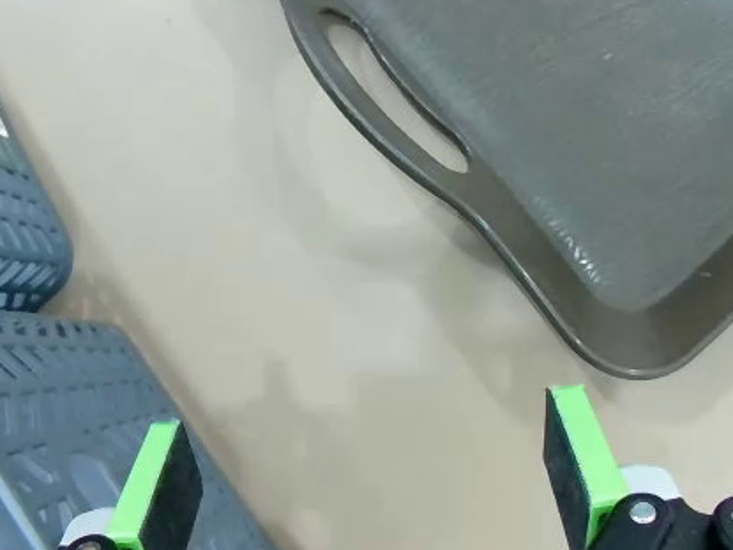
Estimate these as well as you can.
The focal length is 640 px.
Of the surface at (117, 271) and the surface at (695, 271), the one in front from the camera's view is the surface at (695, 271).
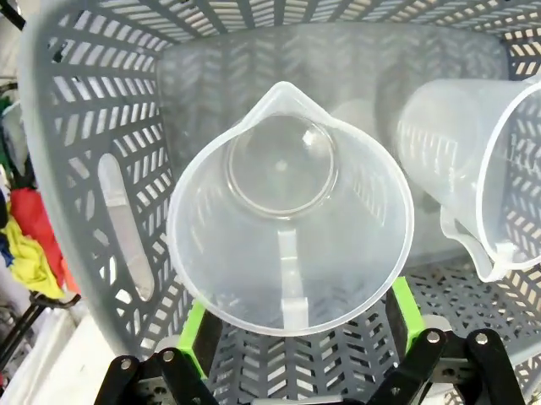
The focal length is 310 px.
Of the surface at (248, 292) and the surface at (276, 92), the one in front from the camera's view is the surface at (276, 92).
